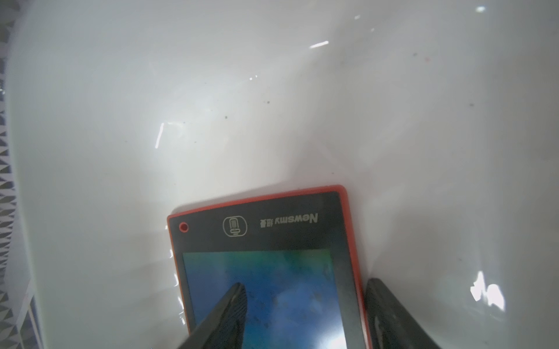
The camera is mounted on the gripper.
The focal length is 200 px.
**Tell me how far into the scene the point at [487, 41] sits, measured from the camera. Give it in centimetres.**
Its depth is about 6.7 centimetres.

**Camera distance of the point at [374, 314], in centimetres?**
The camera is 8.1 centimetres from the point at [374, 314].

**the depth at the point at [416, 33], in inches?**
Roughly 2.9 inches from the viewpoint.

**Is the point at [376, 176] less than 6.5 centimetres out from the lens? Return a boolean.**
False

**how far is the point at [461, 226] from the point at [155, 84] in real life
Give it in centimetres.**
Around 16.1 centimetres.

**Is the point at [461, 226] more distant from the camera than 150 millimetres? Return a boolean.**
False

